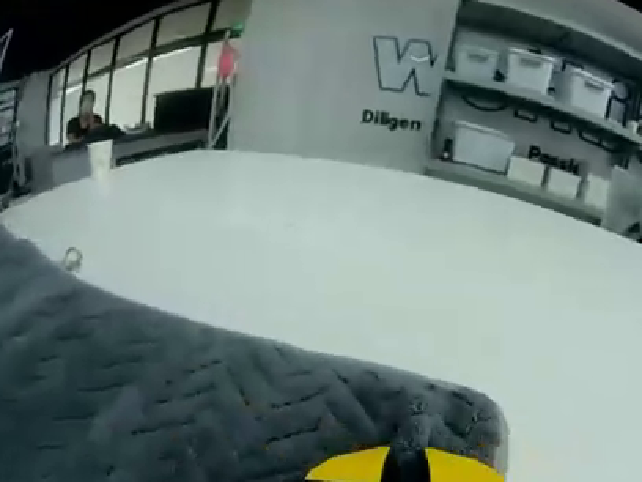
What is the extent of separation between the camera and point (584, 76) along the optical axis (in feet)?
4.192

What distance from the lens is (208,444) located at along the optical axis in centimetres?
10.7

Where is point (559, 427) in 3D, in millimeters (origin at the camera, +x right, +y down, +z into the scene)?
(119, 93, 118)

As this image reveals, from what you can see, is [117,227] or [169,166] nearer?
[117,227]

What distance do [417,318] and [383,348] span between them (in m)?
0.045

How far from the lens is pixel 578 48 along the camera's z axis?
4.862 feet

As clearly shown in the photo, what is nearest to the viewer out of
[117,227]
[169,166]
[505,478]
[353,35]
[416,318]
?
[505,478]

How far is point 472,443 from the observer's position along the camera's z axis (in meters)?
0.101

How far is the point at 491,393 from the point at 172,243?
30.1 centimetres

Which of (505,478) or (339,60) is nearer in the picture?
(505,478)

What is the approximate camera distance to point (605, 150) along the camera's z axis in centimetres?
177.0

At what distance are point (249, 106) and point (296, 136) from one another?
51.4cm

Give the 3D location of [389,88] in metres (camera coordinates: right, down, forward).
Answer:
(0.453, -1.163, 2.305)

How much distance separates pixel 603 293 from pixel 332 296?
313 mm

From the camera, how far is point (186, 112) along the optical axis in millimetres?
3100

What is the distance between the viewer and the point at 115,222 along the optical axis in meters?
0.365

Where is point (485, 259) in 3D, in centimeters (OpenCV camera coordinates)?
(17.7, 1.6, 33.0)

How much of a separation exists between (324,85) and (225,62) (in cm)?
83.1

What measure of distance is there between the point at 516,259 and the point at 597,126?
2421mm

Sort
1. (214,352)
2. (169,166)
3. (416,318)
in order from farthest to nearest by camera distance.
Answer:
(169,166)
(416,318)
(214,352)

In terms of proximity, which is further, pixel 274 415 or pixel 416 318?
pixel 416 318

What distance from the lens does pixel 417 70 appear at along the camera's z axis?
2187 millimetres

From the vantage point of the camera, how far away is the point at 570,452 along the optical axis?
0.101 m
